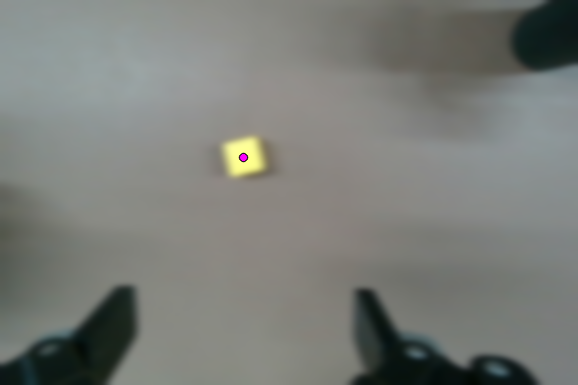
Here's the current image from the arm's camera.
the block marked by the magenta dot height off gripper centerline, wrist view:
1.0 inches up
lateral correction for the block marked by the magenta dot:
left
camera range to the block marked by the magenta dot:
21.2 inches
